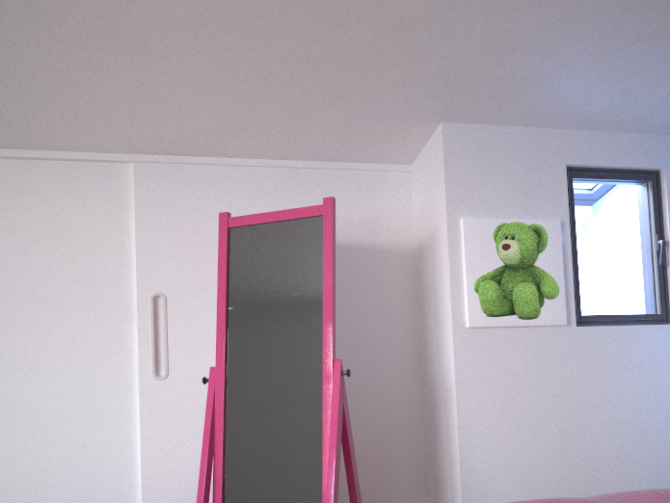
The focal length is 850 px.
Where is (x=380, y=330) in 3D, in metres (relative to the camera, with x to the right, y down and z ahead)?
(0.20, 0.34, 3.66)

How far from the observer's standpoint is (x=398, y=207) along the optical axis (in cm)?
378

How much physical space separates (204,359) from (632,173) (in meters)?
2.02

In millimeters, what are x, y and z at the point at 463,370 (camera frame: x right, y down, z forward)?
(509, 471, 3343)

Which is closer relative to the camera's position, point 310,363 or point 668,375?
point 310,363

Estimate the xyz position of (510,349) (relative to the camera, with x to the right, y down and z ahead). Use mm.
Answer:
(711, 396, 3414)

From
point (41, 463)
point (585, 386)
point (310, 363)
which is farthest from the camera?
point (585, 386)

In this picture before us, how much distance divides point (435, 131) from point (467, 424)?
121 cm

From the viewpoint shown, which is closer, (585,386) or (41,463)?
(41,463)

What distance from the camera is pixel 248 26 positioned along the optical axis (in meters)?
2.82

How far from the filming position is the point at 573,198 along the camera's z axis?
144 inches

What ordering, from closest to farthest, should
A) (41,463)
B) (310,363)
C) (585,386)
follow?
(310,363) → (41,463) → (585,386)

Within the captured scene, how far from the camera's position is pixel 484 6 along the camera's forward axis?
2.83 meters

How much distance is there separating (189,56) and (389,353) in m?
1.49

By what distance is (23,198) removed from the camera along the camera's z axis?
3.39 meters

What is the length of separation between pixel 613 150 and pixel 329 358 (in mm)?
1630

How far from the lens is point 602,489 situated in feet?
11.2

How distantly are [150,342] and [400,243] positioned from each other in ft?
3.77

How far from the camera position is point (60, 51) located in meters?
2.85

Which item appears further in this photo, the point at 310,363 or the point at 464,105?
the point at 464,105

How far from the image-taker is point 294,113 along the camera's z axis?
3.33 m

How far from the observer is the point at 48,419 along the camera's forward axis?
129 inches

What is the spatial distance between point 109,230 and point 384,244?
1.15 m
